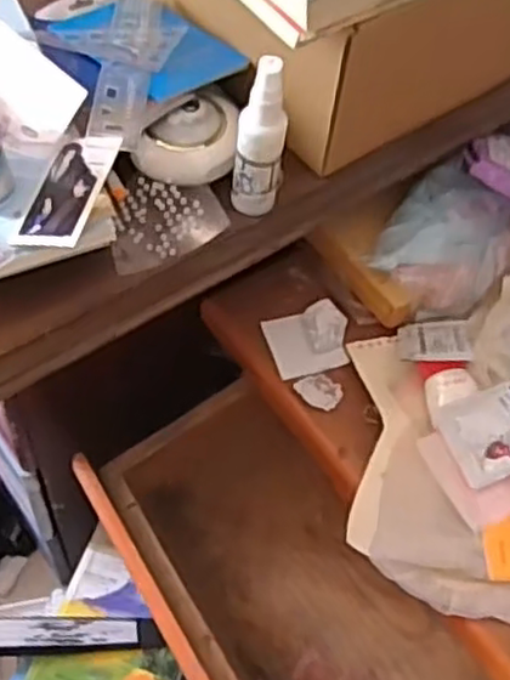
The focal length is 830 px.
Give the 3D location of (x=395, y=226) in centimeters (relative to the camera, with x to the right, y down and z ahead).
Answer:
(11.5, -9.3, 71.2)

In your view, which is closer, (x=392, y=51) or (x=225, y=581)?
(x=392, y=51)

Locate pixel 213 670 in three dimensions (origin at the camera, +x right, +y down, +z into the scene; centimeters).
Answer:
(-3.5, 27.3, 66.7)

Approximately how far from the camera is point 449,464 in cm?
64.8

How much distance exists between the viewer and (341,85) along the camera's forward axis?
0.554 m

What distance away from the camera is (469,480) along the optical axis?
0.635 meters

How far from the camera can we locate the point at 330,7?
49.2cm

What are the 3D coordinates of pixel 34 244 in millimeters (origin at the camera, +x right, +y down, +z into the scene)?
(-137, -59, 503)

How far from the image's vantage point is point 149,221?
0.579 meters

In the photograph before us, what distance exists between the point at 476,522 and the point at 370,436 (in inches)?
3.96

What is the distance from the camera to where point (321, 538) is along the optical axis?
2.620 feet

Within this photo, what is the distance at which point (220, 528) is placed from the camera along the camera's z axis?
2.695 feet

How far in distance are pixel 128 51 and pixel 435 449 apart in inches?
14.83

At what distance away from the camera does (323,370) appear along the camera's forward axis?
2.300 ft

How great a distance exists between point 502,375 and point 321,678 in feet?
1.050

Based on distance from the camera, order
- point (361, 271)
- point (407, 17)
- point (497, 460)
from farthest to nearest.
point (361, 271), point (497, 460), point (407, 17)

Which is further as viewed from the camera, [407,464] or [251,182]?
[407,464]

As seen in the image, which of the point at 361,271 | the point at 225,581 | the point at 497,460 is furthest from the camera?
the point at 225,581

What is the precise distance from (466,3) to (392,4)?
8.2 cm

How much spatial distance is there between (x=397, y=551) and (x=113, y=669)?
1.239 ft

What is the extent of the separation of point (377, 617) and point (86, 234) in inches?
18.34

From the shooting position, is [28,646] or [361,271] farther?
[28,646]

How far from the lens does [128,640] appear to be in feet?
2.739
